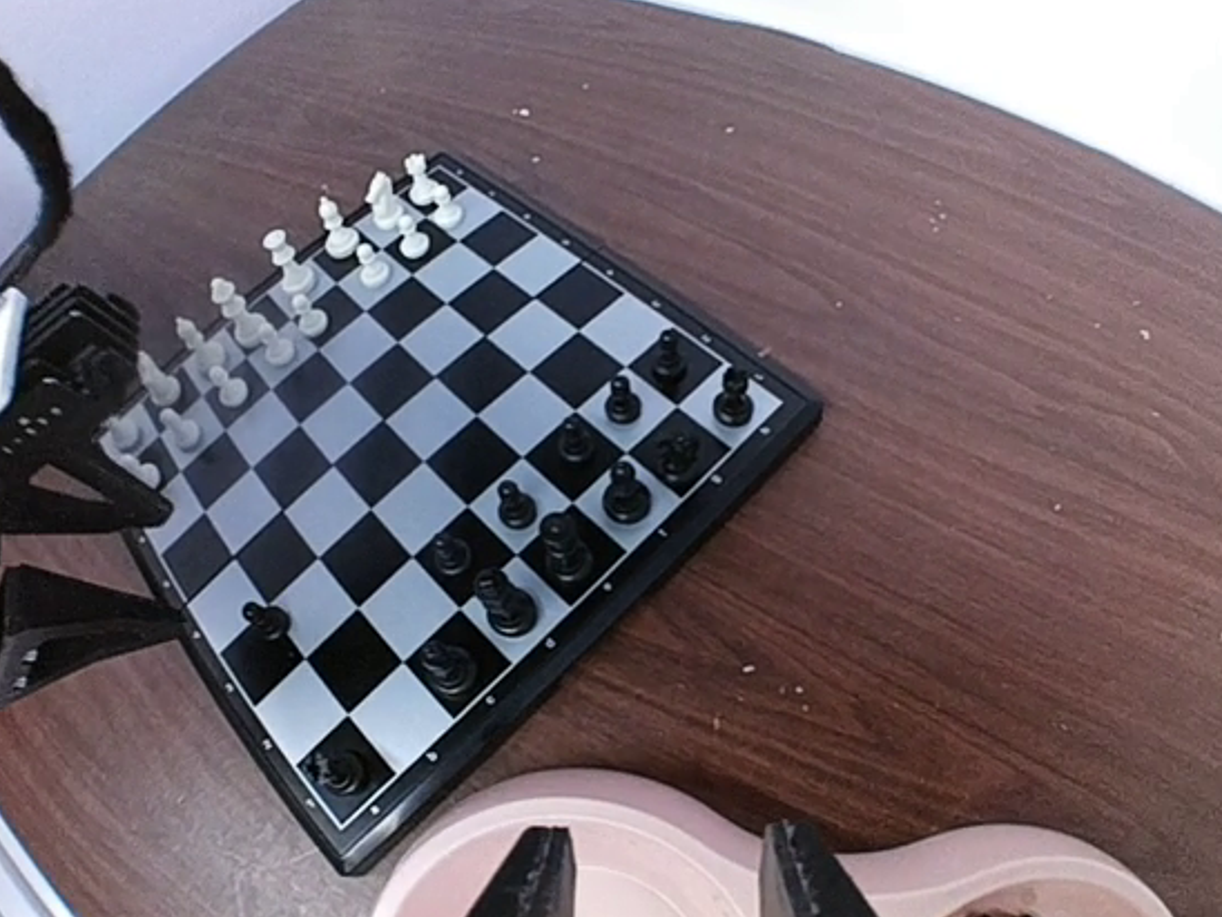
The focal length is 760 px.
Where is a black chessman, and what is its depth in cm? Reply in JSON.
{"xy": [513, 612], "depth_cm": 27.8}
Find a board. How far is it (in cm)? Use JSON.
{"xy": [444, 378], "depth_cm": 34.2}
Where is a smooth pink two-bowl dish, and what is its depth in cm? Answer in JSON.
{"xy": [667, 886], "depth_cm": 23.2}
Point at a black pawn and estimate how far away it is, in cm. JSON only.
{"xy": [730, 404], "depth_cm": 32.3}
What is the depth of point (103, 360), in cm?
15.2
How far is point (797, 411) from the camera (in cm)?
32.7
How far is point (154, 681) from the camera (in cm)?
29.0
